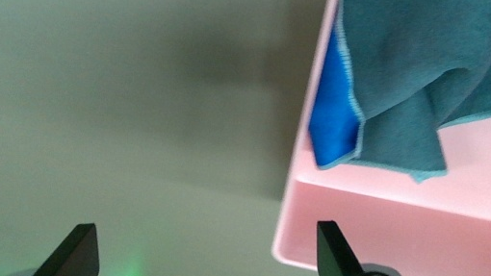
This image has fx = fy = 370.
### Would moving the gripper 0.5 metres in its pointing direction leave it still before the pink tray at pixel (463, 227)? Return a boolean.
false

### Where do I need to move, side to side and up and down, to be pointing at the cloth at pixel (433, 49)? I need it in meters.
0.164 metres right and 0.078 metres up

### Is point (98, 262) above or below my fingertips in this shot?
below

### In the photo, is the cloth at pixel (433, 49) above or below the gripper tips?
above

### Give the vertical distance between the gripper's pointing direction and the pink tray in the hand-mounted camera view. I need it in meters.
0.100 metres down

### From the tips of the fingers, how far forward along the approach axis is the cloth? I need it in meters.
0.126 metres

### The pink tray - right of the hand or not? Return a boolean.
true

